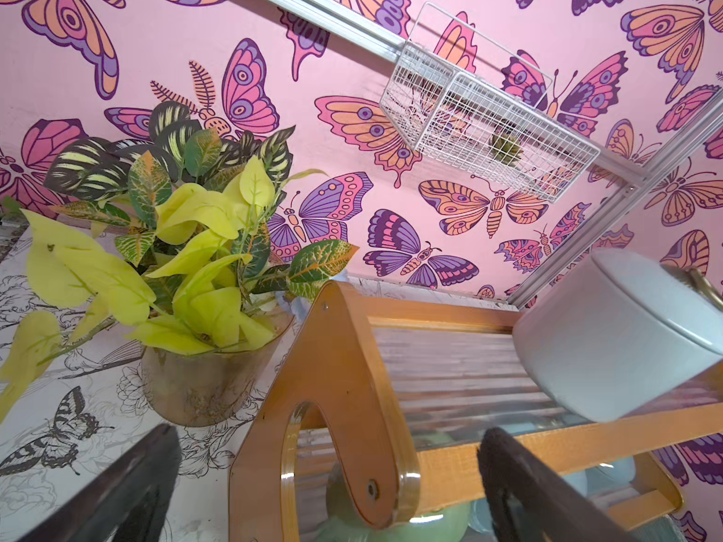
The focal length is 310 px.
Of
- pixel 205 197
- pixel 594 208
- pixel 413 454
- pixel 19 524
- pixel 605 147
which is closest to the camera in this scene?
pixel 413 454

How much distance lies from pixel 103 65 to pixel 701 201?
1028 mm

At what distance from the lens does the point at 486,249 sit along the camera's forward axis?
801 millimetres

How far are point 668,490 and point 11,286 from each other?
2.734ft

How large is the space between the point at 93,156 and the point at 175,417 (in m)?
0.273

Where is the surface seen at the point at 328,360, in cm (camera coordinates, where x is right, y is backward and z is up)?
(-1.8, -16.4, -4.4)

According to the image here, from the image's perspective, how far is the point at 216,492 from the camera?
32.7cm

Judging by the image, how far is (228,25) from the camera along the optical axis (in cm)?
37.7

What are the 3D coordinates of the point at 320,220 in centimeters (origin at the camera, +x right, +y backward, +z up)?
(-8.5, -61.9, 9.4)

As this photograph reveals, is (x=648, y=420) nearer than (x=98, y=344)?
Yes

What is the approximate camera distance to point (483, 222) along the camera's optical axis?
739 millimetres

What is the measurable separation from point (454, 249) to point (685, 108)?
474mm

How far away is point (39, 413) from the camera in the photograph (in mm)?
297

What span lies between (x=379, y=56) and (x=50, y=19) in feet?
1.329

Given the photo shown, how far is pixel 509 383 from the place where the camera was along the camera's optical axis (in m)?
0.203

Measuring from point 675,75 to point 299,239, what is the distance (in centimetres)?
72.5

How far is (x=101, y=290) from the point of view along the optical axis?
7.09 inches

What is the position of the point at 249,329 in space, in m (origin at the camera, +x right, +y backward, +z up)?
(-0.096, -0.259, -0.047)

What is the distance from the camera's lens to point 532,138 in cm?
53.1

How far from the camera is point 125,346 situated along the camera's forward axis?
0.379 metres

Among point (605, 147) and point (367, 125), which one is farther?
point (605, 147)

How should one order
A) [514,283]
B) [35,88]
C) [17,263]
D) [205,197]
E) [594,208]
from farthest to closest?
[514,283] > [594,208] > [17,263] > [35,88] > [205,197]
